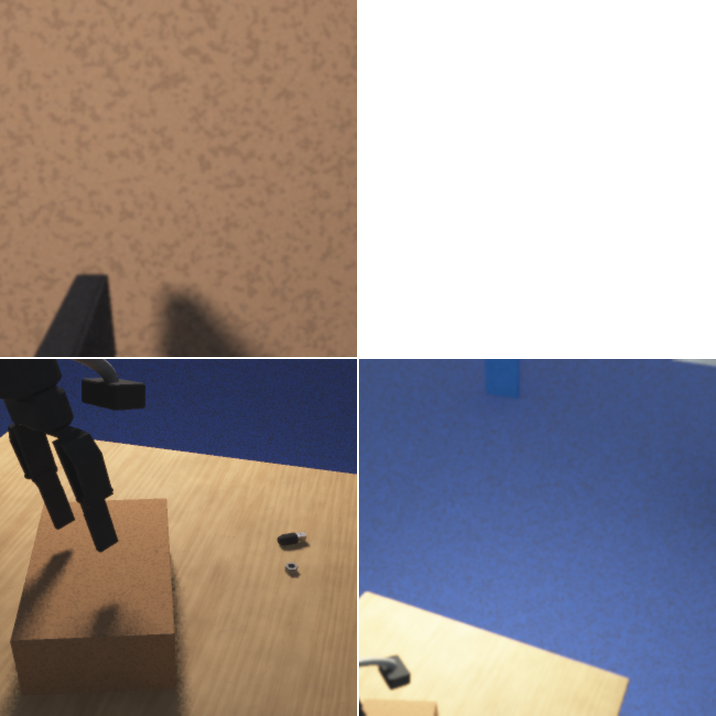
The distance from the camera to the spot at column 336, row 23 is 13.0cm.
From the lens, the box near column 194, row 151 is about 13.5cm away.
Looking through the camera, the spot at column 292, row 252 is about 14.6cm away.
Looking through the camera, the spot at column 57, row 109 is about 12.9cm away.
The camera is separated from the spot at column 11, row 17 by 12.3cm.
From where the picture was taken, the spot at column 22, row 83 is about 12.7cm away.
